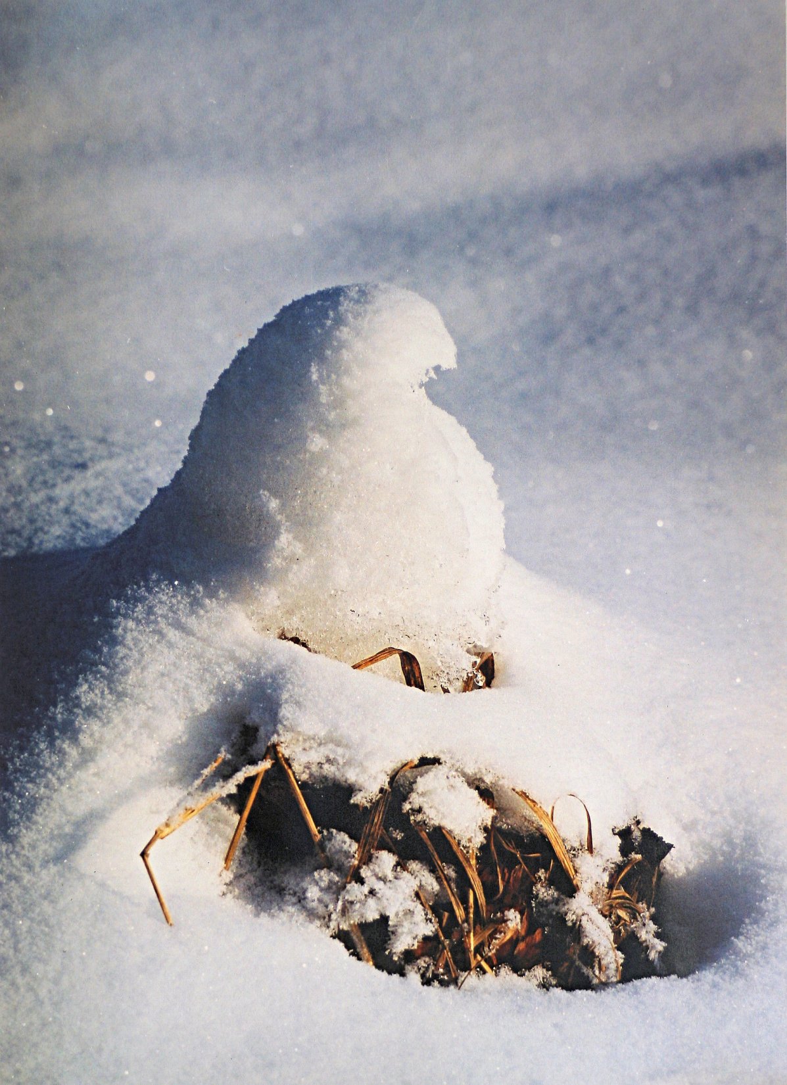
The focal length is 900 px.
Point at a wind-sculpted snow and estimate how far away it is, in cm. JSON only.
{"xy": [333, 490], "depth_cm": 57.0}
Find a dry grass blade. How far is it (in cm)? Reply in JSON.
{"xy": [375, 824], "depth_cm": 50.5}
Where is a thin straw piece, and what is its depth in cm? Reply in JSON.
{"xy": [551, 836], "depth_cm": 53.2}
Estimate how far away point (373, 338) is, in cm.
57.4
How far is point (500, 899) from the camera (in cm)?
52.2
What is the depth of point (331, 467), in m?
0.57
